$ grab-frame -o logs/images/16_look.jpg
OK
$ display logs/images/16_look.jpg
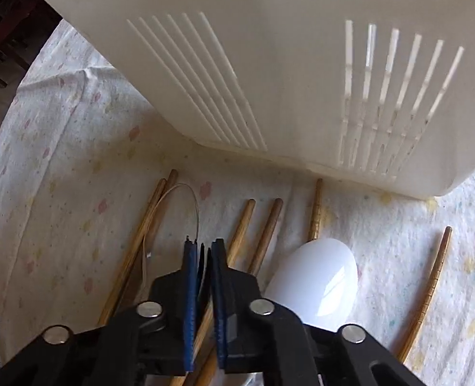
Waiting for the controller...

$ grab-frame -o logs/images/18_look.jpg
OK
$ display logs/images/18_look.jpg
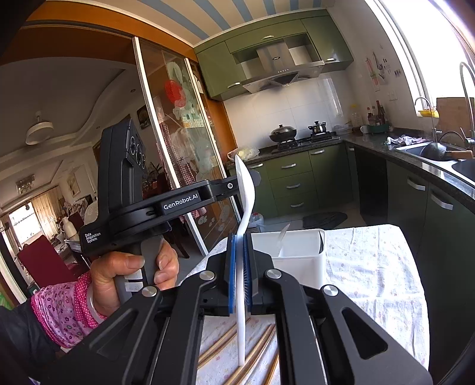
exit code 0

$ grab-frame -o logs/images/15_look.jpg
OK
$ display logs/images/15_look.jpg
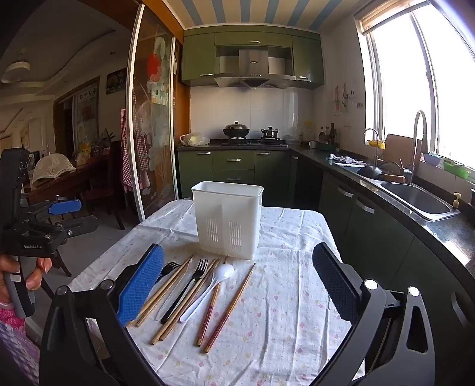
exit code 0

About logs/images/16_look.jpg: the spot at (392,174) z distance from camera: 10 centimeters.
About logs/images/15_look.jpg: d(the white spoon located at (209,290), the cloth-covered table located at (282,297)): 14 centimeters.
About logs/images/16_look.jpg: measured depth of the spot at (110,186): 17 centimeters.
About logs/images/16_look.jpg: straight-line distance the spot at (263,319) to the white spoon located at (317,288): 4 centimeters.
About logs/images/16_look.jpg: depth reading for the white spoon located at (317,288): 11 centimeters.
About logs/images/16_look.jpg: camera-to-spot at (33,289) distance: 16 centimeters.
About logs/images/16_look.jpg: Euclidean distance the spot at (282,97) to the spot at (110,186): 13 centimeters.
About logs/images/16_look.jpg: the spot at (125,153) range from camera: 17 centimeters.
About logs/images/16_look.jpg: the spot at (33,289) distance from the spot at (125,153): 12 centimeters.
